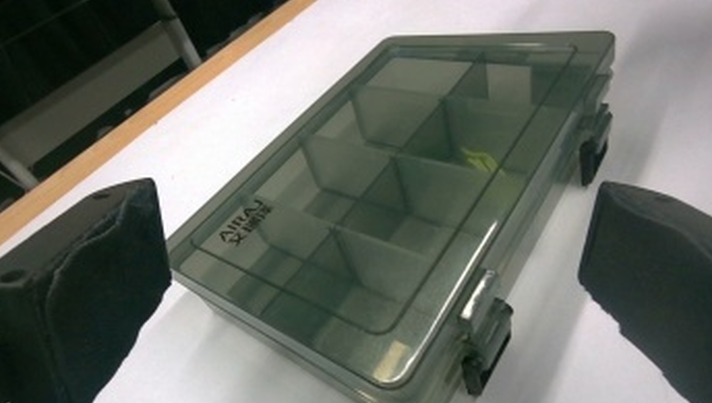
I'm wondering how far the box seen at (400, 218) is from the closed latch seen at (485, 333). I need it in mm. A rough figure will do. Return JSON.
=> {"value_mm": 90}
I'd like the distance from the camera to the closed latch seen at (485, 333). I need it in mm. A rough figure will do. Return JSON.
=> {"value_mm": 148}
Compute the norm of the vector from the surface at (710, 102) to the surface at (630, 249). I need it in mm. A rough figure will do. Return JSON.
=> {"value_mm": 223}
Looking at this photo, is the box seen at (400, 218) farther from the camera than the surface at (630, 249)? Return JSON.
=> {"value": true}
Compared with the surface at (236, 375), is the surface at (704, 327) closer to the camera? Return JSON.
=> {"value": true}
